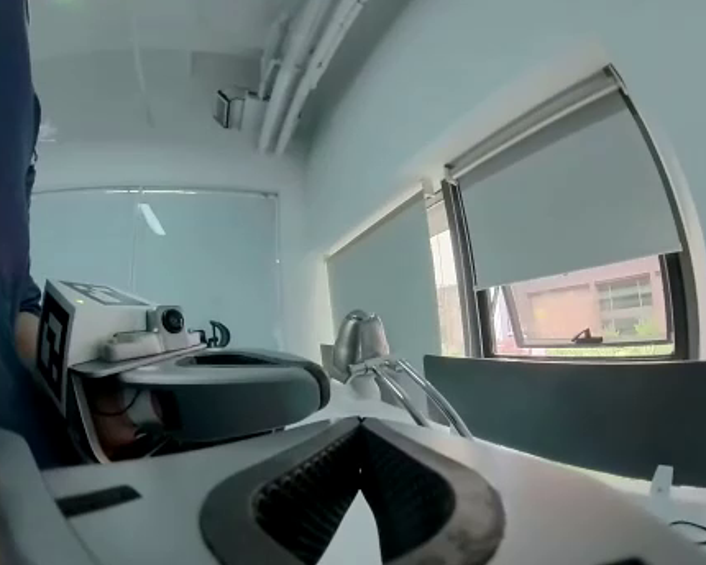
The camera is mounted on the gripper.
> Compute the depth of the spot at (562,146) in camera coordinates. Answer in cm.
60.0 centimetres
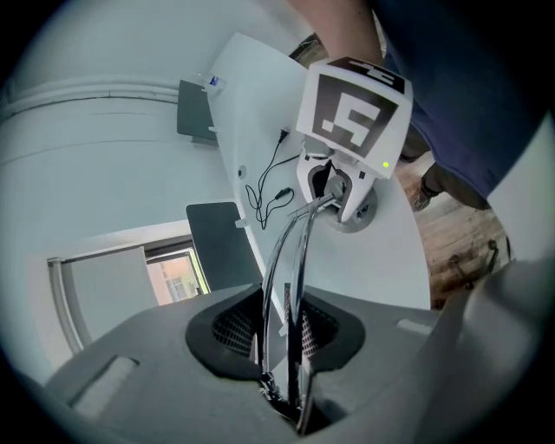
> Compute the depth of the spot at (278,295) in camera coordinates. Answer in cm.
56.7 centimetres
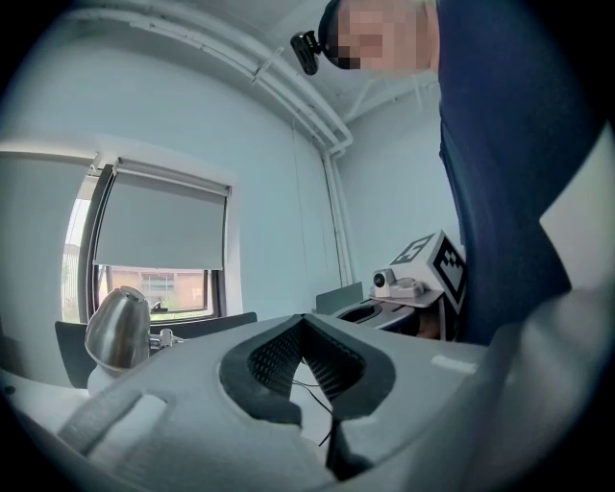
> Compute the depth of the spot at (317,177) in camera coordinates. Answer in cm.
161.7 centimetres
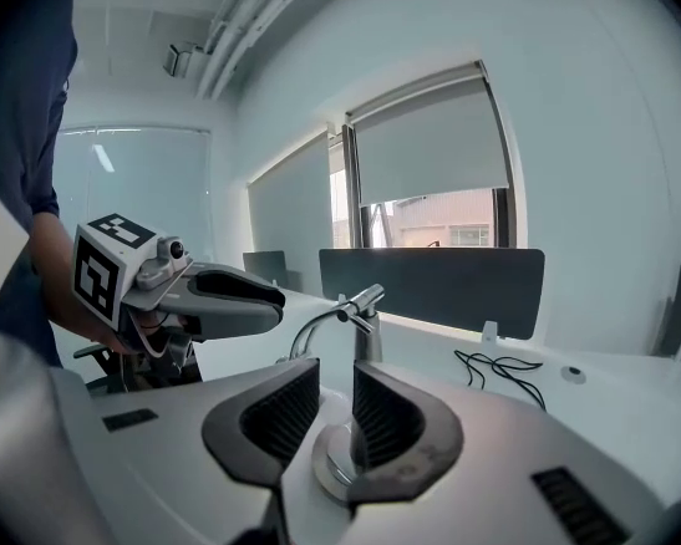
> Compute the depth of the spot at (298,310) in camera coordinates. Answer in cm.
82.4 centimetres
